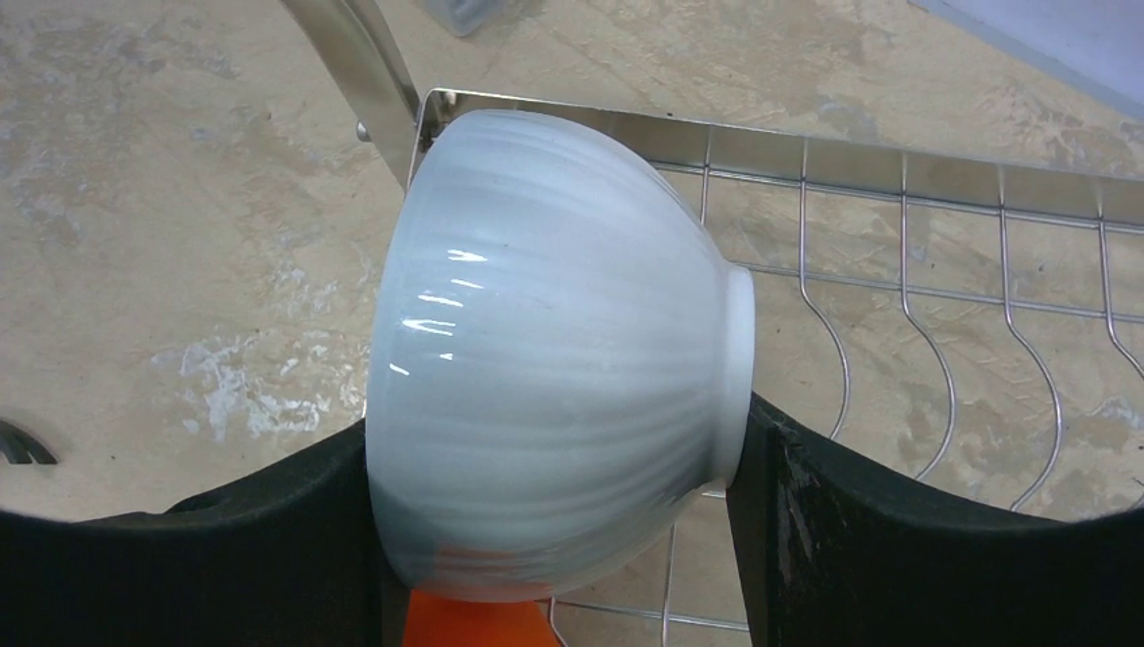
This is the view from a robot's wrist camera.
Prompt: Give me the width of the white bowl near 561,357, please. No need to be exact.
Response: 7 centimeters

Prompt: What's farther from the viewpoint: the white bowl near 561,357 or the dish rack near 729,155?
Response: the dish rack

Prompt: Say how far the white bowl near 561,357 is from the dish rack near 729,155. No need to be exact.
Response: 15 centimeters

